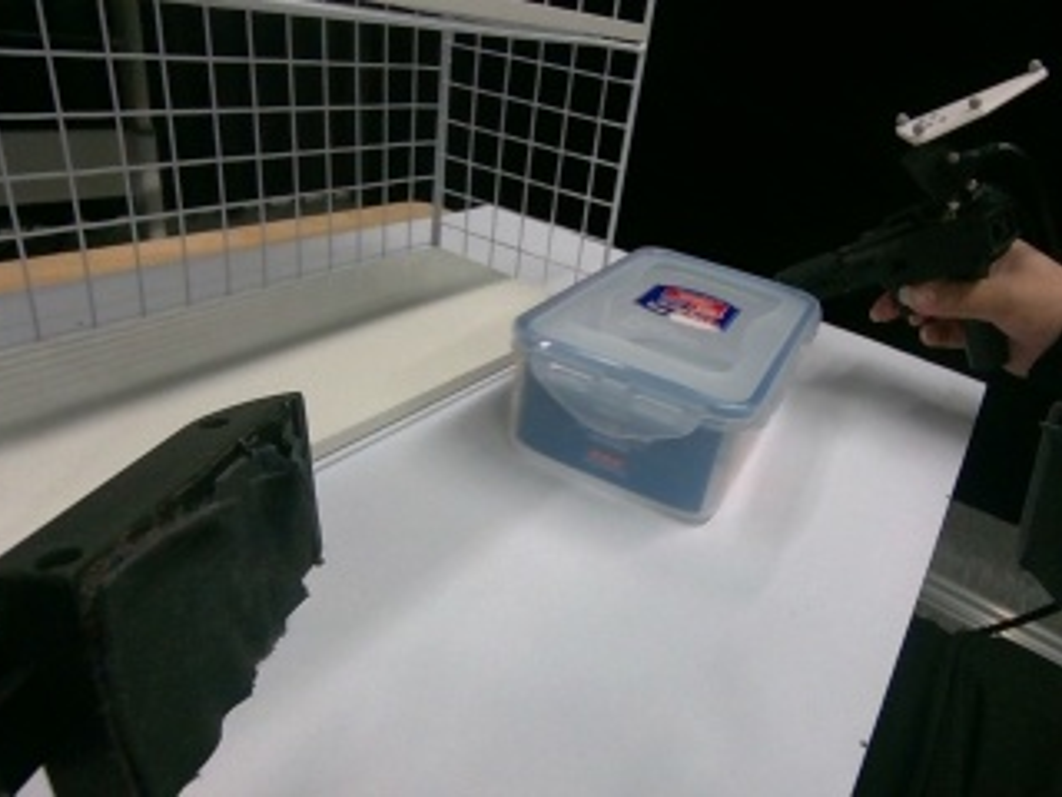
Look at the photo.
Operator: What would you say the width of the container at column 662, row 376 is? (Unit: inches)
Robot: 5.0
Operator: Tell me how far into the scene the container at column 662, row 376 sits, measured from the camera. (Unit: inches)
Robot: 12.6
